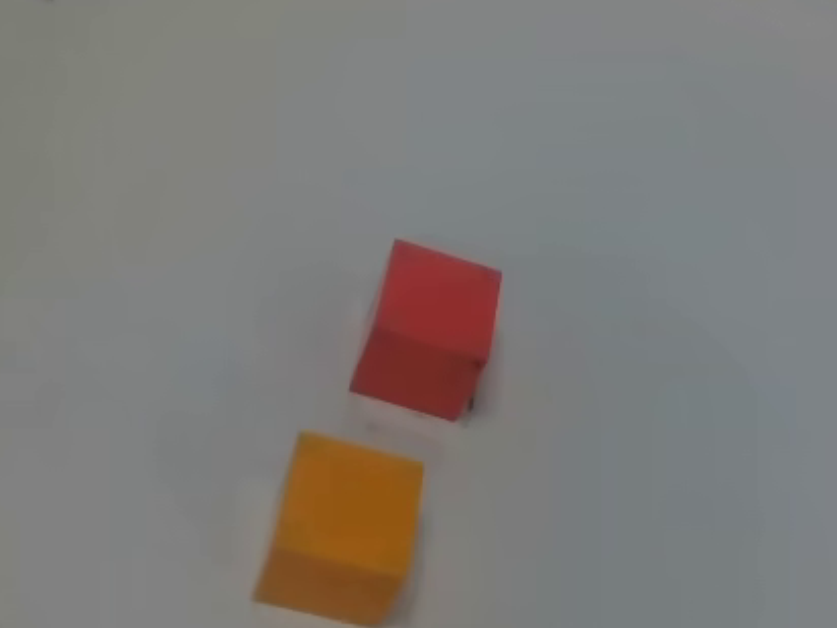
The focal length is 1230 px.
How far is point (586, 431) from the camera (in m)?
0.449
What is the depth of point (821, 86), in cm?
61.7
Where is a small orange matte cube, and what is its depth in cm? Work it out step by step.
Pixel: (350, 509)
Edge pixels: (323, 614), (369, 448)
Span in pixels = √((369 − 323)² + (614 − 448)²) = 172 px
Real span ≈ 5.2 cm
Distance = focal length × real span ÷ span in pixels = 1230 × 5.2 ÷ 172 = 37.2 cm
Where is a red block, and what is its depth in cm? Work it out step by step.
Pixel: (427, 354)
Edge pixels: (409, 406), (454, 256)
Span in pixels = √((454 − 409)² + (406 − 256)²) = 157 px
Real span ≈ 5.4 cm
Distance = focal length × real span ÷ span in pixels = 1230 × 5.4 ÷ 157 = 42.3 cm
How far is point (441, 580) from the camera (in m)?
0.397
